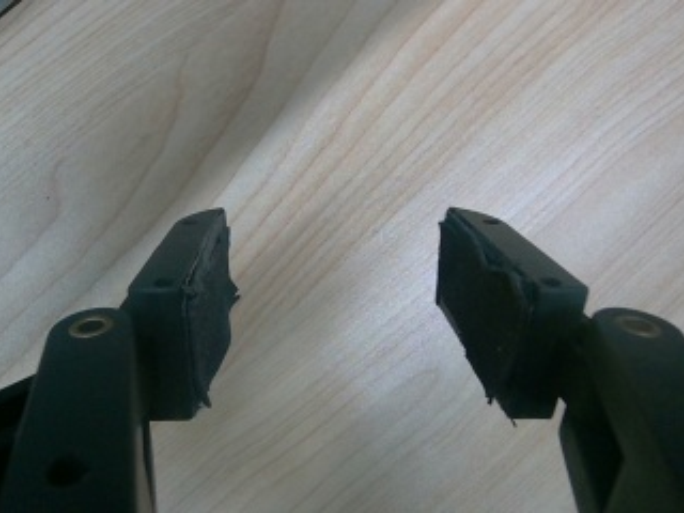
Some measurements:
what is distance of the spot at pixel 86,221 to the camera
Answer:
14.3 centimetres
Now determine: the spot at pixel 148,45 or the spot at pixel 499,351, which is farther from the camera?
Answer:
the spot at pixel 148,45
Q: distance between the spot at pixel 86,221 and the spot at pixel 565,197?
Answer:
16.1 centimetres
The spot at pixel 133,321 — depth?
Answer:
7.5 centimetres
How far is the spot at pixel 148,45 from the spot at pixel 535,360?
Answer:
14.5 centimetres
